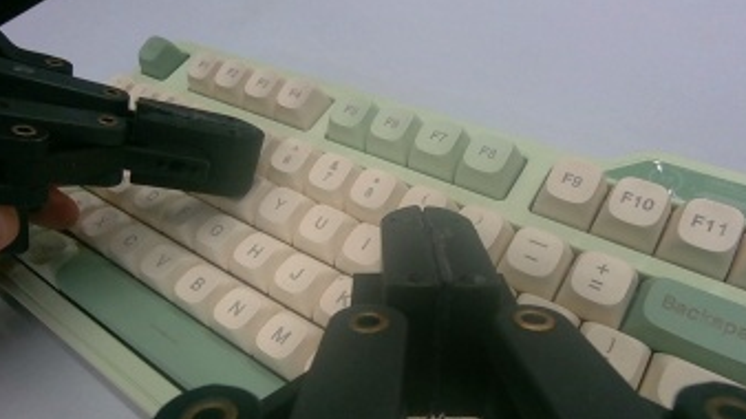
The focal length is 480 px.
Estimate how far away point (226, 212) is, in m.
0.178
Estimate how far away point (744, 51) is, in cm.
21.9
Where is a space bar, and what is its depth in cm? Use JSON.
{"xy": [179, 345], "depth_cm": 14.6}
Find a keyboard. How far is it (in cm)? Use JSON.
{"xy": [689, 256], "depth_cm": 12.9}
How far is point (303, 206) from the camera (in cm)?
16.6
